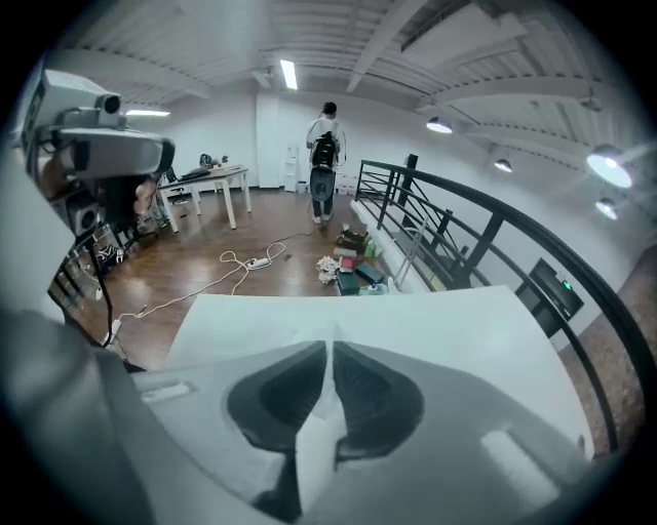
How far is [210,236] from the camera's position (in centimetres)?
186.4

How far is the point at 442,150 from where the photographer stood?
138.70 inches

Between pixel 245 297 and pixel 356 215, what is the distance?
9.706 feet

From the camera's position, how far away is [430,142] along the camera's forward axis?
340.5 centimetres

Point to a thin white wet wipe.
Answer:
(313, 432)

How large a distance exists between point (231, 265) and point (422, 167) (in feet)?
17.691

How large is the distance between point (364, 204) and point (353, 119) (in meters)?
2.558

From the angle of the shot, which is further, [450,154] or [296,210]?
[450,154]

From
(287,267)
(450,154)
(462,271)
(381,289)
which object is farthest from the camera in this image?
(450,154)

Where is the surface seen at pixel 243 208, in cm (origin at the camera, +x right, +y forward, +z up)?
(-172.6, 275.9, 108.6)

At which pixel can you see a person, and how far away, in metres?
(325, 165), 1.844 metres

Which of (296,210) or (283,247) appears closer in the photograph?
(283,247)

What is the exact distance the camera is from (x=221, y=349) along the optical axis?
6.76 inches

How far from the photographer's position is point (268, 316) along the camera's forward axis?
0.731ft

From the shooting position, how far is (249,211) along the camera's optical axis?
2628 mm

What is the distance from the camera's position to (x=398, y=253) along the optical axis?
1.708 meters

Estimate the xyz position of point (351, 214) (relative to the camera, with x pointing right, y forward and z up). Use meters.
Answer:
(0.410, 2.953, 0.951)

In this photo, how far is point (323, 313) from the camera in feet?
0.773

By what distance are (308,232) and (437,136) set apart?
4.942m
